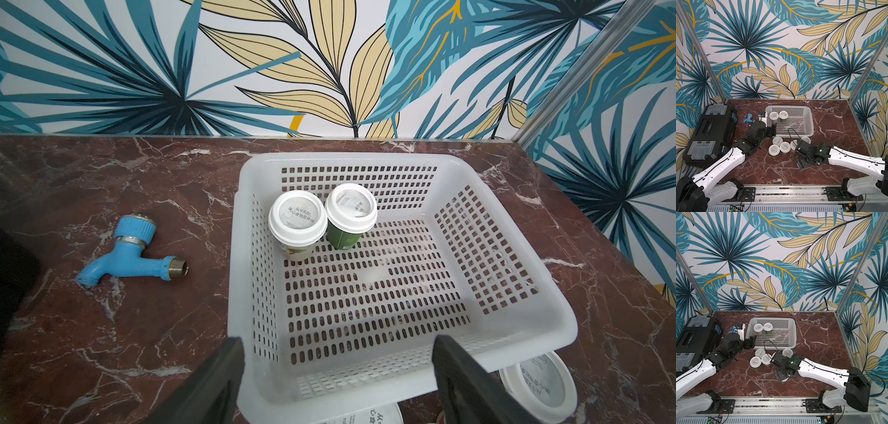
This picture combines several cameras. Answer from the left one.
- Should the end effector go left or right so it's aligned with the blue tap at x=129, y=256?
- Left, judging by the image.
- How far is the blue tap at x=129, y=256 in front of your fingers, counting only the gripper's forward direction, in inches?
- 6.5in ahead.
